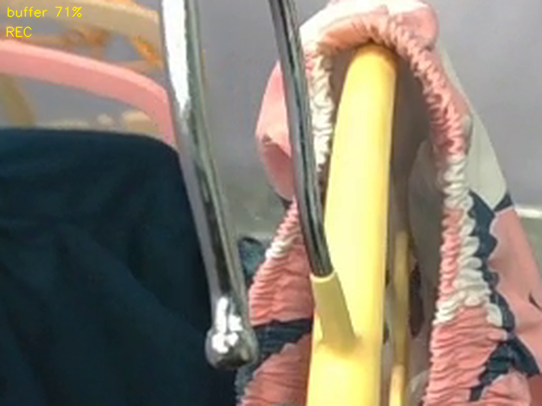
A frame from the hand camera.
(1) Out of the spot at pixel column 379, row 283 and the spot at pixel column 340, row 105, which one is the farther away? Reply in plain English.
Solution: The spot at pixel column 340, row 105, by depth.
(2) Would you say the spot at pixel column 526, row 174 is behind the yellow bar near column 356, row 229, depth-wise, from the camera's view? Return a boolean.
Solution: True
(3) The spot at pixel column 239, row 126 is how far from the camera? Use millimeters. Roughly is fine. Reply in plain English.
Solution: It's 1155 mm away.
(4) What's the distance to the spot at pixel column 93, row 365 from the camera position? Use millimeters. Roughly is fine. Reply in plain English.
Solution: Roughly 433 mm.
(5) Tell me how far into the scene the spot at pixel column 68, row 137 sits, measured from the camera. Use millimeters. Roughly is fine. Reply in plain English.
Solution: It's roughly 400 mm from the lens.
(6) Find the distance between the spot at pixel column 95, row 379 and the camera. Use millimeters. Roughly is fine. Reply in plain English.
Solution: About 438 mm from the camera.
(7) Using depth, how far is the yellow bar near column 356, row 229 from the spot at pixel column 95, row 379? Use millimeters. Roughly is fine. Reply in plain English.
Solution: About 311 mm apart.
